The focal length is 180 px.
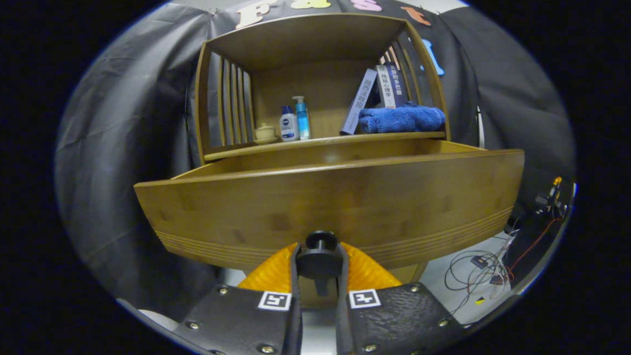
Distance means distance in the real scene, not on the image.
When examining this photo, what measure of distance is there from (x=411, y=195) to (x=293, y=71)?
0.70 m

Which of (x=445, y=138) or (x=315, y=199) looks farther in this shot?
(x=445, y=138)

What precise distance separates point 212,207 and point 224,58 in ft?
1.85

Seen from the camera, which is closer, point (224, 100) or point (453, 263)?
point (224, 100)

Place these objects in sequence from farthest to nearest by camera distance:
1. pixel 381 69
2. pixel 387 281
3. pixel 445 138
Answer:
pixel 381 69, pixel 445 138, pixel 387 281

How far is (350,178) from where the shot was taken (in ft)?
0.45

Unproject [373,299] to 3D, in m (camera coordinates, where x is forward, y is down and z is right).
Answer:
(0.059, 0.064, 0.026)

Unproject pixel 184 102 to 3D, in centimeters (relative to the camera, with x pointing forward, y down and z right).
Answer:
(62.5, -42.8, -65.4)

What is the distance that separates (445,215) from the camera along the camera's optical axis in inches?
5.53

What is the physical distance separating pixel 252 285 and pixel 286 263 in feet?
0.11

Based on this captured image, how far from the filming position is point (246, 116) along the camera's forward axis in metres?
0.59

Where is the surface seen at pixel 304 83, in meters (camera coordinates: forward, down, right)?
(0.604, -0.422, -0.047)

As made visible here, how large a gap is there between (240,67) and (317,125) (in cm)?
40.4

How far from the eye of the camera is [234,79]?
0.47 meters

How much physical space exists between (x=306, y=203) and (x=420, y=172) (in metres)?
0.10

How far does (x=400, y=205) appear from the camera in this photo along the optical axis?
0.460ft

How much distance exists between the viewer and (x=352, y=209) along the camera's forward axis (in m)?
0.14

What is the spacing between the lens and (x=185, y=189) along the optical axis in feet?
0.50

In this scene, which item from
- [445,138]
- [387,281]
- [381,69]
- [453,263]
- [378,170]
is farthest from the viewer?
[453,263]

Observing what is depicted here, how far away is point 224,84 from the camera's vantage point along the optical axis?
433 mm

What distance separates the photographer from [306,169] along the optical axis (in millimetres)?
137

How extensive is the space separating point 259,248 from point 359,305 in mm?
129

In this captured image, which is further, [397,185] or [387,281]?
[397,185]
